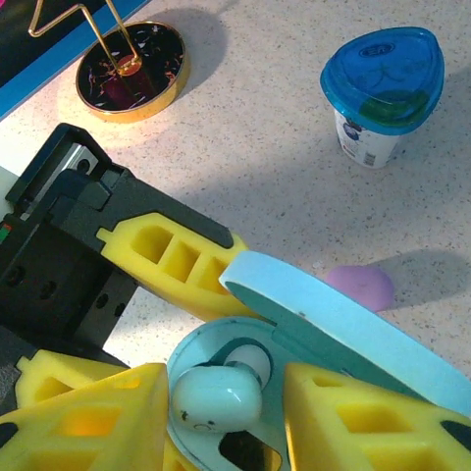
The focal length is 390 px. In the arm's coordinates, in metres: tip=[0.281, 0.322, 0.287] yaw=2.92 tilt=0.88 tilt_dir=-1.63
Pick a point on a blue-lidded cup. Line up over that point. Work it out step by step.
Blue-lidded cup: at (382, 78)
Where the gripper would land: (225, 382)
Gap right in the image ≈ 0.105 m
Gap up in the image ≈ 0.244 m
Image right, in the arm's axes = (cos(yaw), sin(yaw)) = (cos(2.92), sin(2.92)) = (-0.976, 0.220)
Image up, in the arm's axes = (-sin(yaw), cos(yaw)) = (-0.220, -0.976)
Move = gap right × image right + gap up × image up = 0.105 × (-0.976, 0.220) + 0.244 × (-0.220, -0.976) = (-0.156, -0.215) m
Target = tip + move = (0.281, 0.322) + (-0.156, -0.215) = (0.125, 0.107) m
Distance to move = √((-0.156)² + (-0.215)²) = 0.266 m
Already lined up (within 0.02 m)? 0.266 ≥ 0.02, so no
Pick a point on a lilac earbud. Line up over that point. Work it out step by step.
Lilac earbud: at (360, 286)
Where the gripper would land: (225, 382)
Gap right in the image ≈ 0.074 m
Gap up in the image ≈ 0.089 m
Image right, in the arm's axes = (cos(yaw), sin(yaw)) = (cos(2.92), sin(2.92)) = (-0.976, 0.220)
Image up, in the arm's axes = (-sin(yaw), cos(yaw)) = (-0.220, -0.976)
Move = gap right × image right + gap up × image up = 0.074 × (-0.976, 0.220) + 0.089 × (-0.220, -0.976) = (-0.092, -0.071) m
Target = tip + move = (0.281, 0.322) + (-0.092, -0.071) = (0.189, 0.251) m
Distance to move = √((-0.092)² + (-0.071)²) = 0.116 m
Already lined up (within 0.02 m)? 0.116 ≥ 0.02, so no
